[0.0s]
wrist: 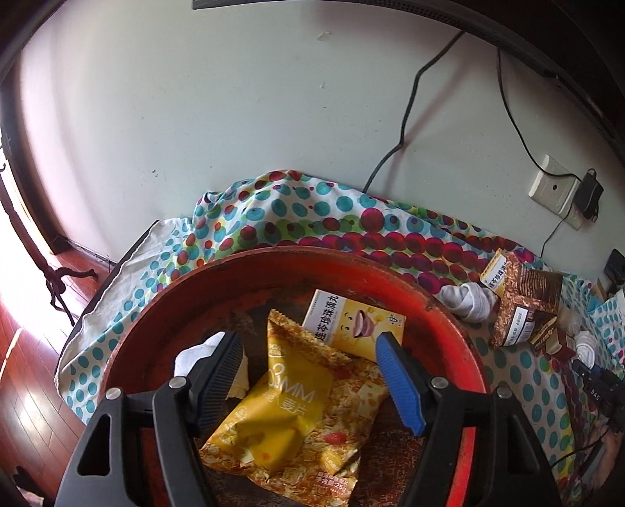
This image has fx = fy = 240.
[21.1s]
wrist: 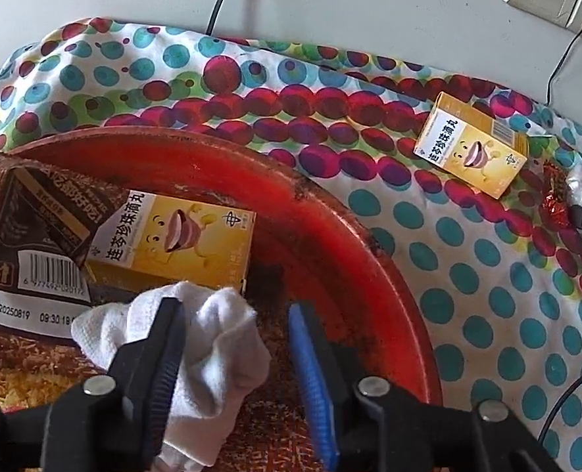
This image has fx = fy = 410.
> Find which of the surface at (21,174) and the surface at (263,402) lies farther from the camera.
surface at (263,402)
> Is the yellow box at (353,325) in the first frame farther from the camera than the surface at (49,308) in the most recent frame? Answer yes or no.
Yes
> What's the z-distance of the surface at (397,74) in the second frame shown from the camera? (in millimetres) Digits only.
372
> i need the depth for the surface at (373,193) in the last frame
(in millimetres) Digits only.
295
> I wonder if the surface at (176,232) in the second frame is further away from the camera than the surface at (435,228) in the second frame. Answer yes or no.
No
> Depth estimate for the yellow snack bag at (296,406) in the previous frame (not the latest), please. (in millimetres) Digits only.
132
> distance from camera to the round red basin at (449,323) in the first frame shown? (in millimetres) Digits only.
192
